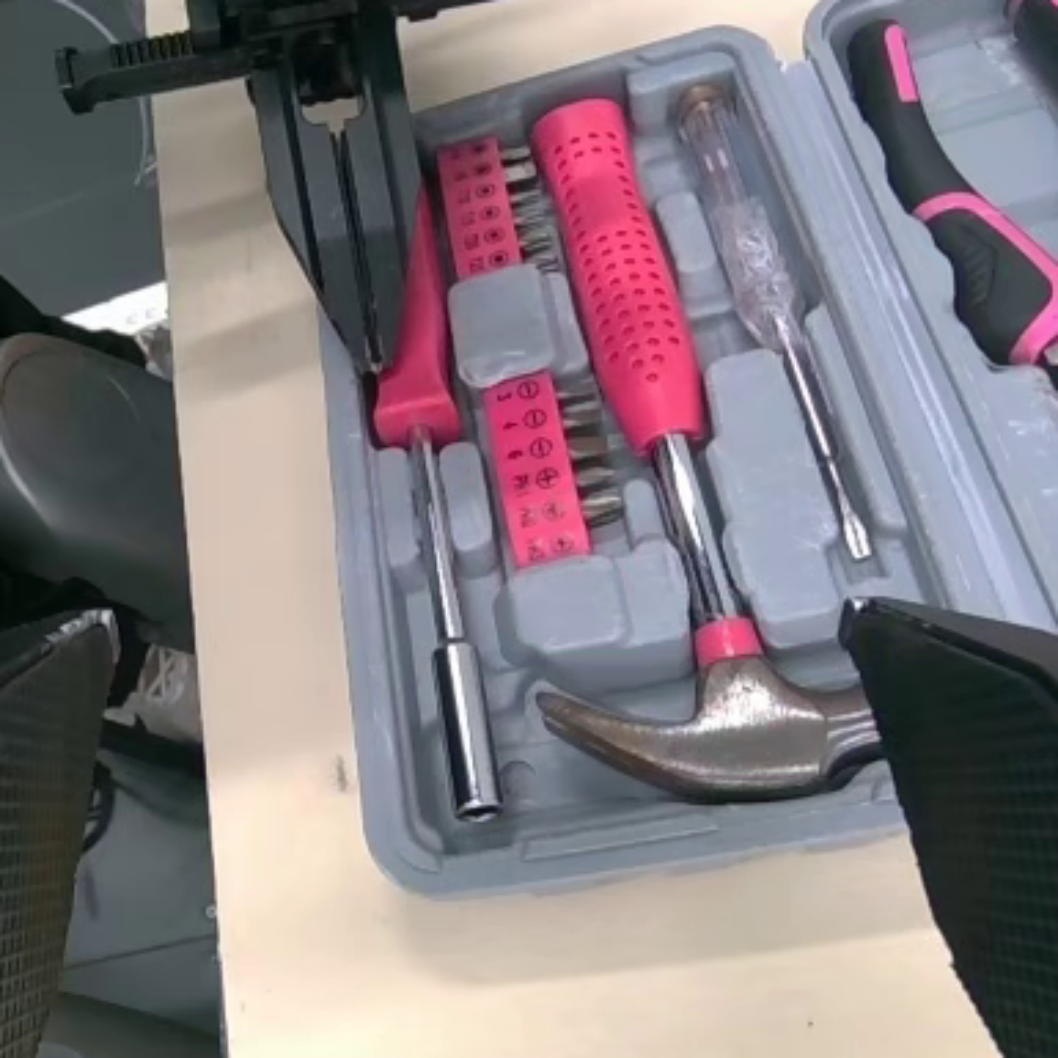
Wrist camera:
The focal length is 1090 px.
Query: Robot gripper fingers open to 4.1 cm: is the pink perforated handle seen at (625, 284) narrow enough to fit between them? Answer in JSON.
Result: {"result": true}
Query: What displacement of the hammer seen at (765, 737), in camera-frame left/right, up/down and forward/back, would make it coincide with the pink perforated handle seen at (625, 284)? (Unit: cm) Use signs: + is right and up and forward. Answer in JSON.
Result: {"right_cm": -1.5, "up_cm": 9.2, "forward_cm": 4.6}
